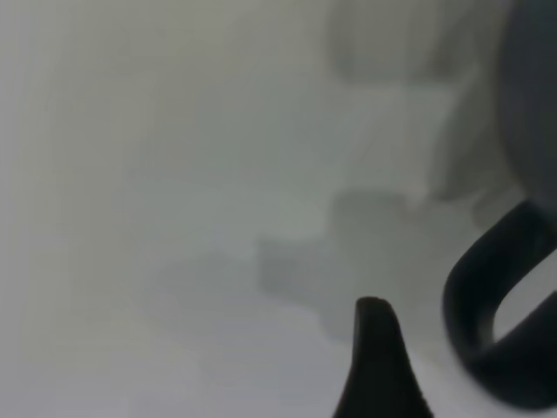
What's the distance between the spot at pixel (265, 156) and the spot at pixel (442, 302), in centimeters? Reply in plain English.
approx 7.6 centimetres
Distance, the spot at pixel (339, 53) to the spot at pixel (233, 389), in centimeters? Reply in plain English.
13.1 centimetres
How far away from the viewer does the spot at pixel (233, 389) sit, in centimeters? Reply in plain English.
Looks like 20.9 centimetres.
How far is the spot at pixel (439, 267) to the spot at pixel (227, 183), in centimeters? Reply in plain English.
Looks like 7.5 centimetres.
